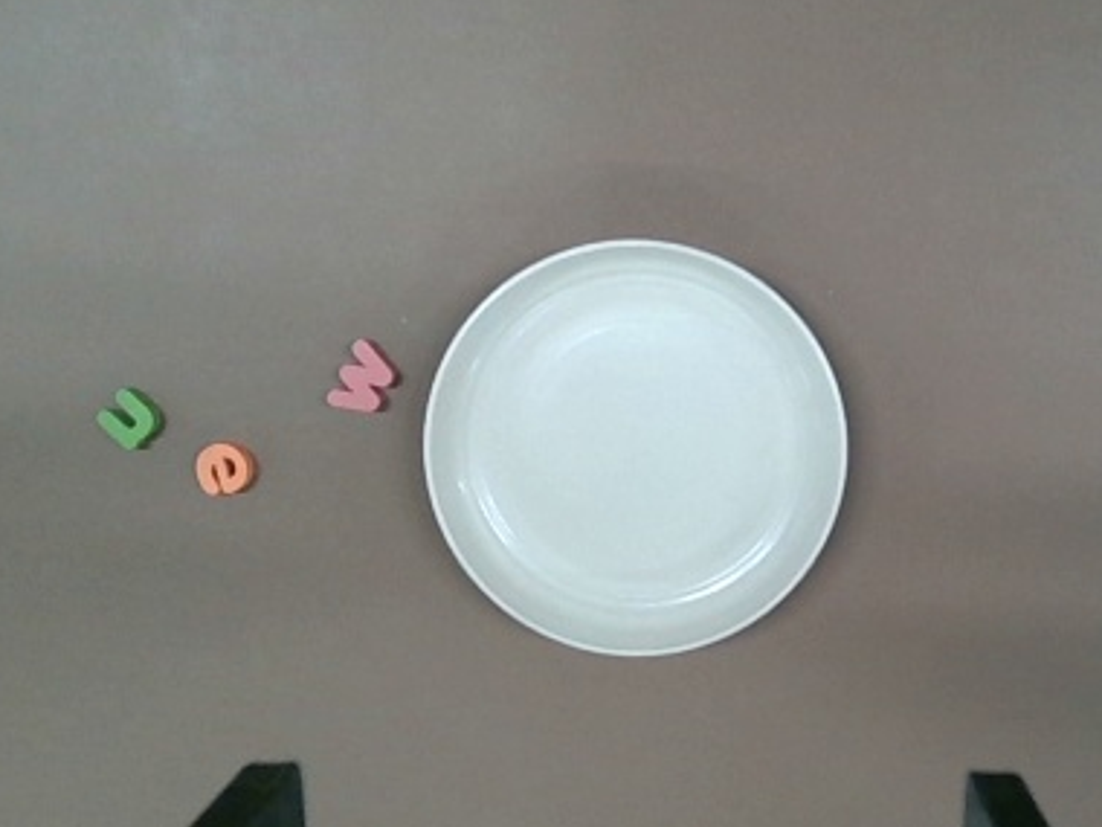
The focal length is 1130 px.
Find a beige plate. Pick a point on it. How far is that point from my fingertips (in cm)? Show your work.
Where the fingertips would meet: pixel (643, 796), depth ≈ 16.4 cm
Beige plate: pixel (636, 448), depth ≈ 54.7 cm
Ahead = object depth - fingertip depth = 54.7 - 16.4 = 38.3 cm
Right of the fingertips ≈ -2.8 cm
Down from the fingertips ≈ -3.0 cm
Straight-line distance = sqrt(ahead^2 + right^2 + down^2) = sqrt(38.3^2 + (-2.8)^2 + (-3.0)^2) = 38.5 cm
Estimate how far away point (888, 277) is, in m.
0.545
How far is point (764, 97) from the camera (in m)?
0.535
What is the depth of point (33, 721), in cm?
58.1
